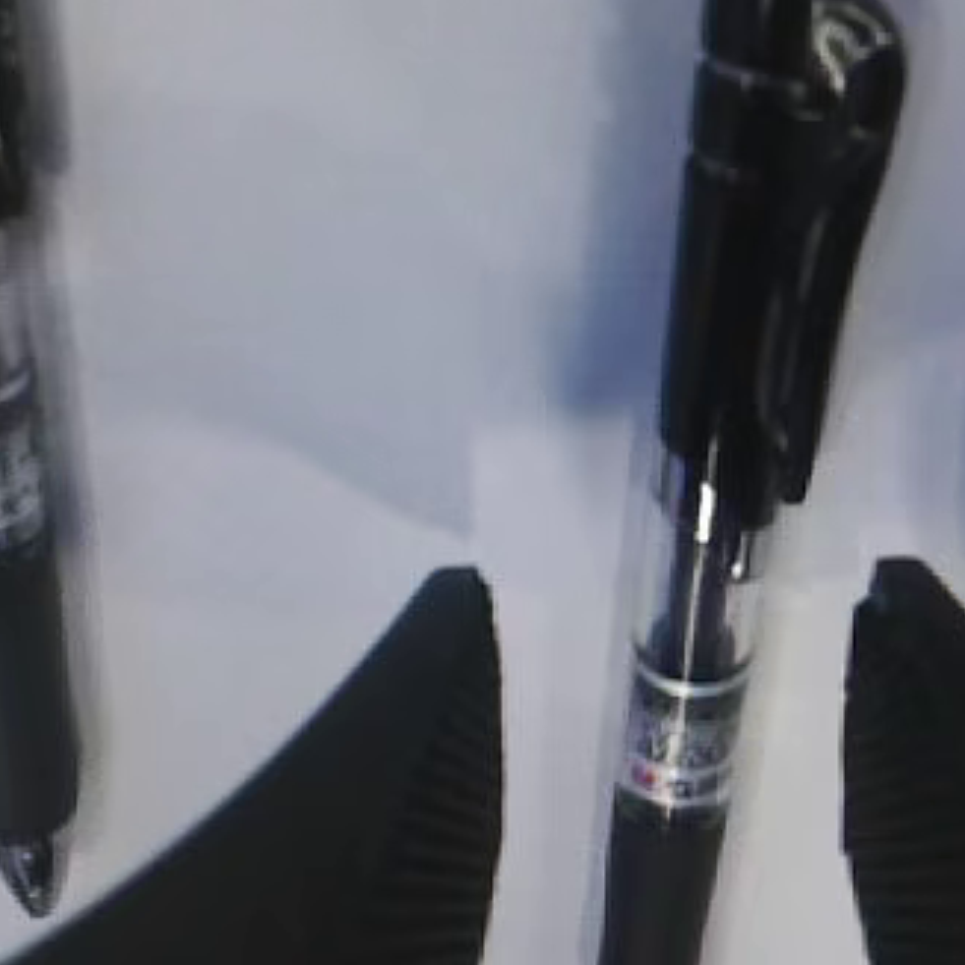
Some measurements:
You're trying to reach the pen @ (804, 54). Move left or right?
Right.
